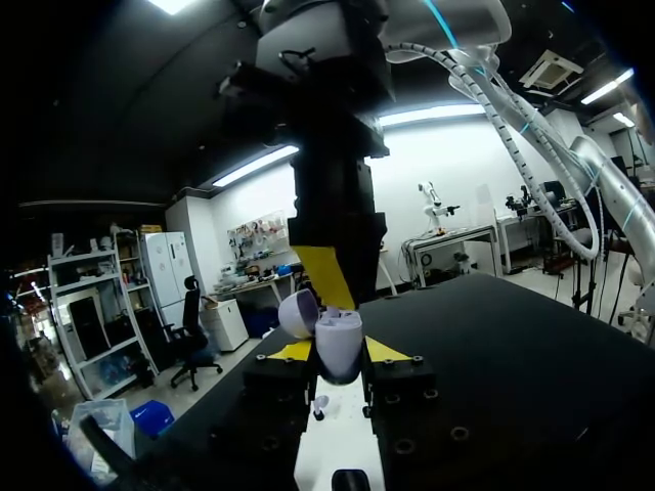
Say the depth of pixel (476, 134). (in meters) 2.624
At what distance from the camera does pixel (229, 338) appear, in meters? 2.319
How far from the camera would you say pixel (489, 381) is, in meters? 0.187
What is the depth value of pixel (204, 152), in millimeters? 2925
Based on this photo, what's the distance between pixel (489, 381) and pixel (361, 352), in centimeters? 21.4
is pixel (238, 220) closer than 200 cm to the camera no
